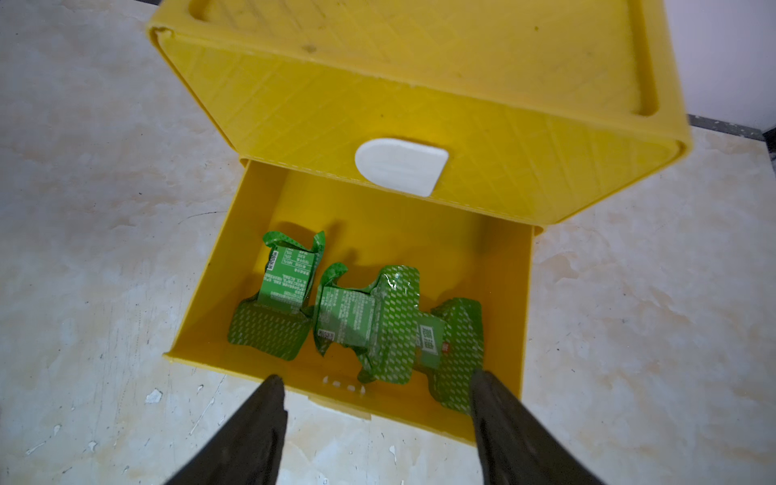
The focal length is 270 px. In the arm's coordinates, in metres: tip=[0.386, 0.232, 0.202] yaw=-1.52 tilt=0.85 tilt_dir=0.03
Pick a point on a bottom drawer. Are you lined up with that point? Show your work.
Bottom drawer: pixel (467, 249)
Spot straight below the gripper: (375, 371)
Offset right in the picture ≈ 0.074 m
Offset up in the picture ≈ 0.084 m
Picture right, in the arm's axes = (cos(yaw), sin(yaw)) = (cos(-1.52), sin(-1.52)) = (0.051, -0.999)
Picture up, in the arm's axes = (-sin(yaw), cos(yaw)) = (0.999, 0.051)
Move = offset right × picture right + offset up × picture up = 0.074 × (0.051, -0.999) + 0.084 × (0.999, 0.051) = (0.088, -0.070) m
Goal = tip + move = (0.386, 0.232) + (0.088, -0.070) = (0.474, 0.162) m
Length of the move = √(0.088² + (-0.070)²) = 0.112 m
Lined up (within 0.02 m)? 0.112 ≥ 0.02, so no
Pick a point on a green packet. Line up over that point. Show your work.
Green packet: pixel (270, 320)
Spot straight below the gripper: (375, 371)
Offset right in the picture ≈ -0.074 m
Offset up in the picture ≈ 0.029 m
Picture right, in the arm's axes = (cos(yaw), sin(yaw)) = (cos(-1.52), sin(-1.52)) = (0.051, -0.999)
Picture up, in the arm's axes = (-sin(yaw), cos(yaw)) = (0.999, 0.051)
Move = offset right × picture right + offset up × picture up = -0.074 × (0.051, -0.999) + 0.029 × (0.999, 0.051) = (0.025, 0.075) m
Goal = tip + move = (0.386, 0.232) + (0.025, 0.075) = (0.411, 0.307) m
Length of the move = √(0.025² + 0.075²) = 0.079 m
Lined up before moving (within 0.02 m)? 0.079 ≥ 0.02, so no
